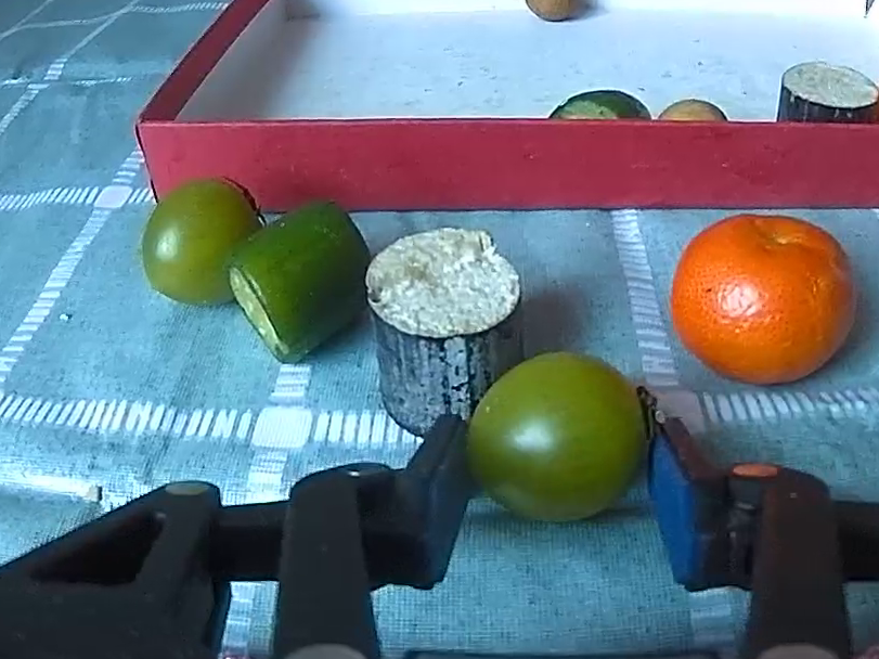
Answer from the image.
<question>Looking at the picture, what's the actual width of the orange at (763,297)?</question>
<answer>1.7 in</answer>
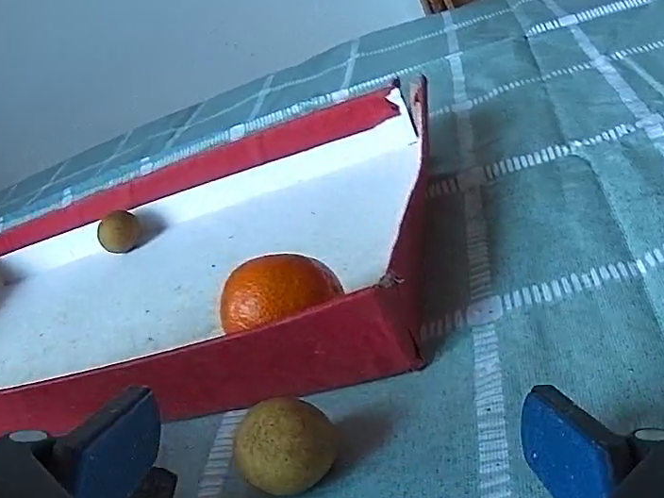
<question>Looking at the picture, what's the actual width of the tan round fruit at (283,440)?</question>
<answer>1.1 in</answer>
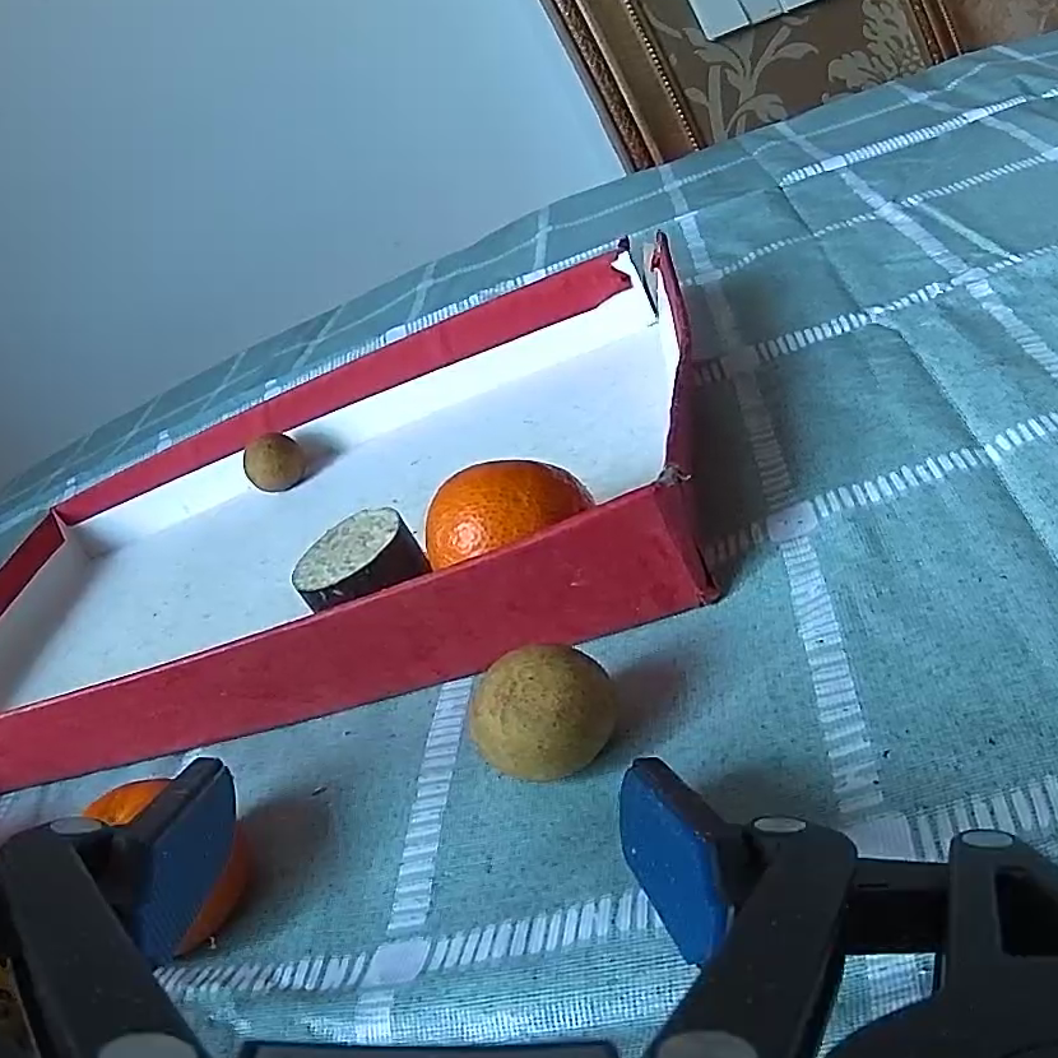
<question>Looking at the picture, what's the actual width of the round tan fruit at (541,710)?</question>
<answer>1.2 in</answer>
